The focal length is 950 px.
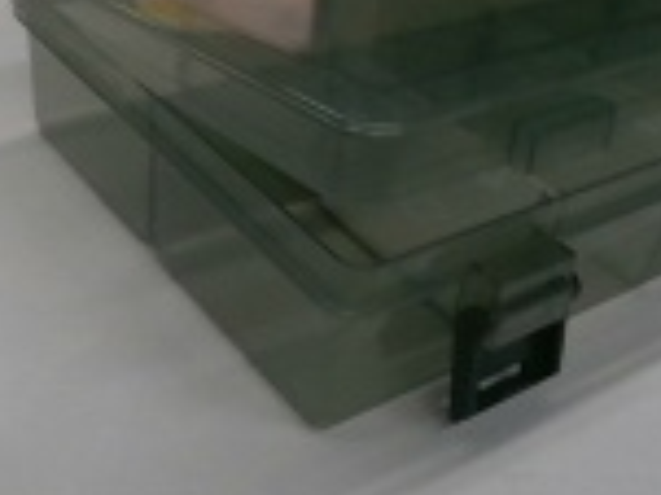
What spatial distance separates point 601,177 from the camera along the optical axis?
7.52 inches

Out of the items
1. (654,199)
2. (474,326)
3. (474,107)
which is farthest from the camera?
(654,199)

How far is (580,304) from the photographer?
0.709 ft

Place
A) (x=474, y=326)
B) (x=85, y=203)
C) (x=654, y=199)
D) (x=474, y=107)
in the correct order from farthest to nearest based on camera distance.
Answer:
(x=85, y=203)
(x=654, y=199)
(x=474, y=326)
(x=474, y=107)

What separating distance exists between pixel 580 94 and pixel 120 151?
97 mm

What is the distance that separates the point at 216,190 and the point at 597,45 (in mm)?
71

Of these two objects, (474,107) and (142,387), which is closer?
(474,107)

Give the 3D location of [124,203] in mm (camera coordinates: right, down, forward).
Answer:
(-48, -10, 218)

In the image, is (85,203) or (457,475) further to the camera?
(85,203)

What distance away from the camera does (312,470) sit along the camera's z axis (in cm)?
17.3

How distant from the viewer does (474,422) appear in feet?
0.621

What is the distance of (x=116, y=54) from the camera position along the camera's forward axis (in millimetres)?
195

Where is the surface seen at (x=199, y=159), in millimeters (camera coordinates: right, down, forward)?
(-25, -16, 180)

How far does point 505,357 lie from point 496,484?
2.4 cm

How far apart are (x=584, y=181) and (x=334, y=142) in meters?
0.067

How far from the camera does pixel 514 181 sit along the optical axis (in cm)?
18.1

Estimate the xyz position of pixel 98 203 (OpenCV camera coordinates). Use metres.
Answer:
(-0.057, -0.011, 0.228)

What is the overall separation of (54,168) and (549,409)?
0.434ft

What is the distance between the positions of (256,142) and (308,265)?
0.022 meters

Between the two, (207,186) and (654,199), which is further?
(654,199)

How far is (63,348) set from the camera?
0.614 ft

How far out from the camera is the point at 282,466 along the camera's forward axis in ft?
0.564

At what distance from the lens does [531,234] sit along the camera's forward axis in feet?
0.586
